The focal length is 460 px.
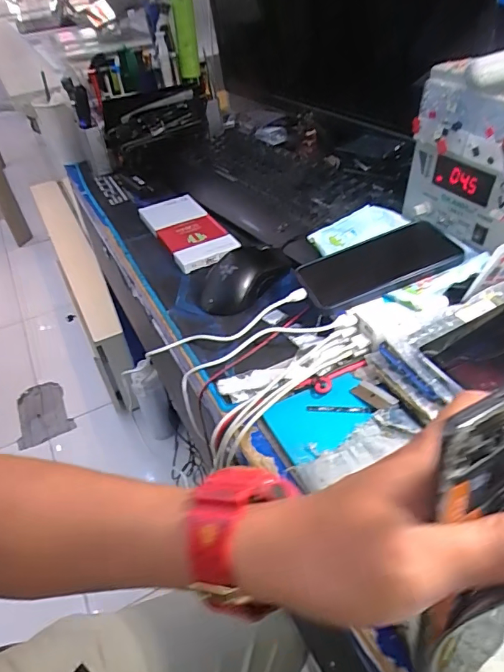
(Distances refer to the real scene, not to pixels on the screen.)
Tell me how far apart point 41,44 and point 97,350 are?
1.03 m

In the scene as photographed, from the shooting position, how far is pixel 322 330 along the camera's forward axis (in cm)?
46.1

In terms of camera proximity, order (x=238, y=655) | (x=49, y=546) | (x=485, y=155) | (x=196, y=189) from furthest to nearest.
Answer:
(x=196, y=189) > (x=238, y=655) > (x=485, y=155) > (x=49, y=546)

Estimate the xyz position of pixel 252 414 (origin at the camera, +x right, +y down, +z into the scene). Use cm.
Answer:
(0.1, 7.0, 40.9)

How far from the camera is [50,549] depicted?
26.1 cm

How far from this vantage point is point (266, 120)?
3.277ft

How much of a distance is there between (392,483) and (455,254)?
1.147 ft

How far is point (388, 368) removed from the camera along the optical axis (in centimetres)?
41.6

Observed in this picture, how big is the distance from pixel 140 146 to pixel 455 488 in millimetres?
802

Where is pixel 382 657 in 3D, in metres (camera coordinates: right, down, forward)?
(0.079, 0.195, 0.281)

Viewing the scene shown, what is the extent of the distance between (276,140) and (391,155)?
0.994 ft

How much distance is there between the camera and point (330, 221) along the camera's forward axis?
0.58 m

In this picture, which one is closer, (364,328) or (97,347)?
(364,328)

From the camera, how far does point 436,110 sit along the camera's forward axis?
0.46 meters

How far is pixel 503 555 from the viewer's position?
6.22 inches

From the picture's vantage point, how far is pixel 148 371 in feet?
4.02

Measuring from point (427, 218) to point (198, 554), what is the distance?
44.4 cm

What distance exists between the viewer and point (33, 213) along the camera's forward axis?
249.6 cm

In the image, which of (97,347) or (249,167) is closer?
(249,167)

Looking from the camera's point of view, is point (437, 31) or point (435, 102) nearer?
point (435, 102)

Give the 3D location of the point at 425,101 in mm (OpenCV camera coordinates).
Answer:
(175, -237, 467)

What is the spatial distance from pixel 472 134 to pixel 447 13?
984 mm

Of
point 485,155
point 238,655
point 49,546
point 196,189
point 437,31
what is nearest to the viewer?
point 49,546
